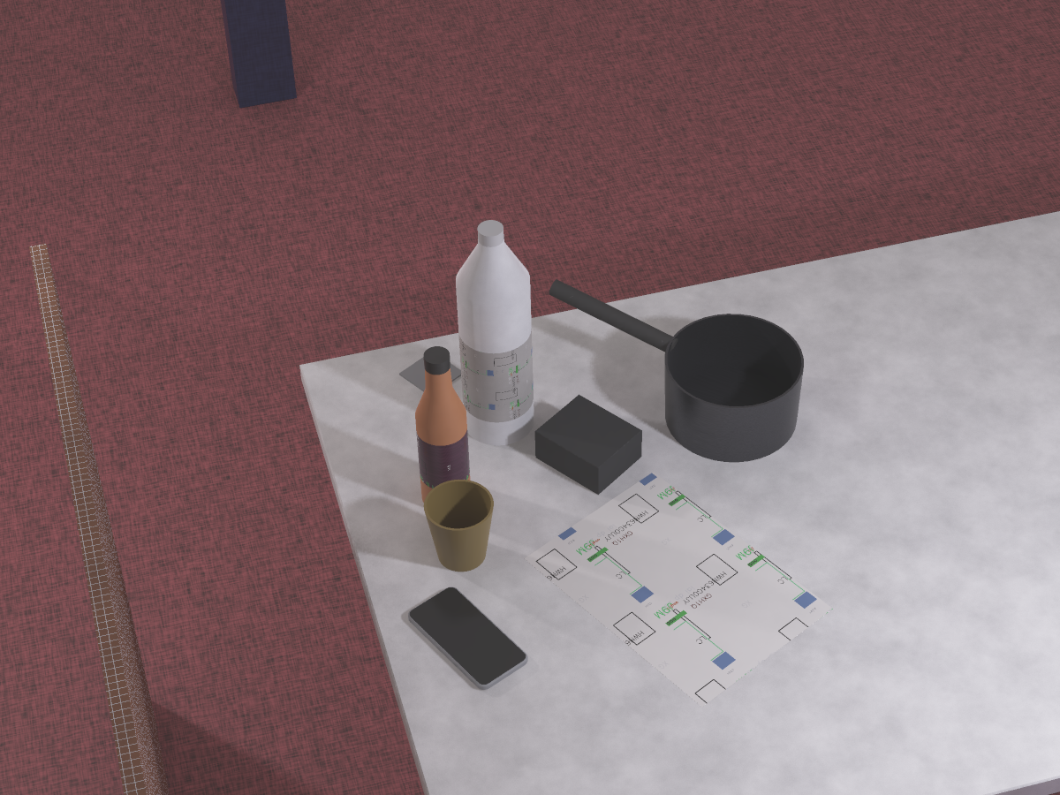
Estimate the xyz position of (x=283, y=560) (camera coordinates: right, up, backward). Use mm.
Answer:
(-385, -254, -3353)

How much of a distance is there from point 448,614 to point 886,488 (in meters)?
0.559

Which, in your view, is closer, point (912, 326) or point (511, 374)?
point (511, 374)

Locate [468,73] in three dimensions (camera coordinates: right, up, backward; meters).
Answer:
(-0.122, 0.644, -4.281)

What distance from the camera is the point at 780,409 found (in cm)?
259.7

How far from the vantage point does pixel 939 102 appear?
13.702 ft

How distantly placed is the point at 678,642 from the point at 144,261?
1.767m

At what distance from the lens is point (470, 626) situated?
2.446 metres

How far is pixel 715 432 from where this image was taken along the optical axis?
8.544 feet

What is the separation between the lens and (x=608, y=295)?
378.8cm

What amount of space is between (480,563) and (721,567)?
282mm

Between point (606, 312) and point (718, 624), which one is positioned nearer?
point (718, 624)

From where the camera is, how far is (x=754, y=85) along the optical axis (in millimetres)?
4232

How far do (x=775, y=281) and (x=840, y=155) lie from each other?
1.248 meters

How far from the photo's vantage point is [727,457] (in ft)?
8.631

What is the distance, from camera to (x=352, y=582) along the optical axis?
10.881 ft

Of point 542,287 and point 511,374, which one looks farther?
point 542,287

